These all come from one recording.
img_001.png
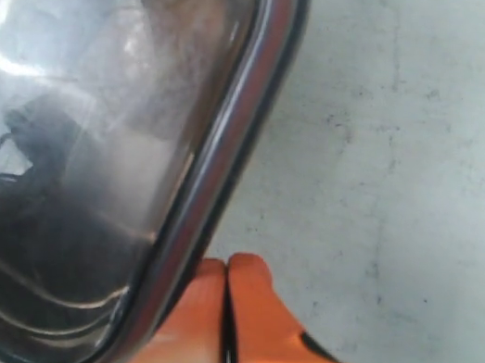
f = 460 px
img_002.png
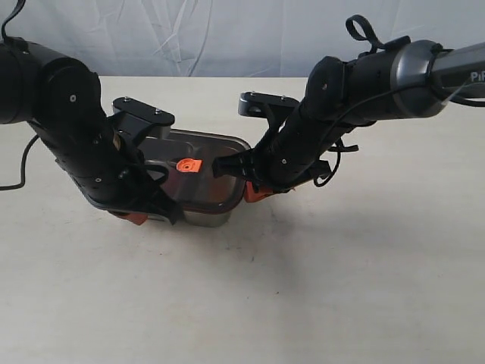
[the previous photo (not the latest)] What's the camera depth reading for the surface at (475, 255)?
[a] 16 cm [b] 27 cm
a

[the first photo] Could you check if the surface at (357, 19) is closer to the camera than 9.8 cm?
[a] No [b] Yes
a

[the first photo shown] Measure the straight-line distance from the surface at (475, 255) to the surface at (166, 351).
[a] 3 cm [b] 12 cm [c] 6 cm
b

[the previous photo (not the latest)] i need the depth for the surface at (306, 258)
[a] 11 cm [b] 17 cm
b

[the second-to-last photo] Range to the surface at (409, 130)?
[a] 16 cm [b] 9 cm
a

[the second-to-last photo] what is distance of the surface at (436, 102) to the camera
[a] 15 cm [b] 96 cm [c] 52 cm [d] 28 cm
a

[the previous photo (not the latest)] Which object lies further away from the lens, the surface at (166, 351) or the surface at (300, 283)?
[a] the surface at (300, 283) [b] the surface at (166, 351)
a

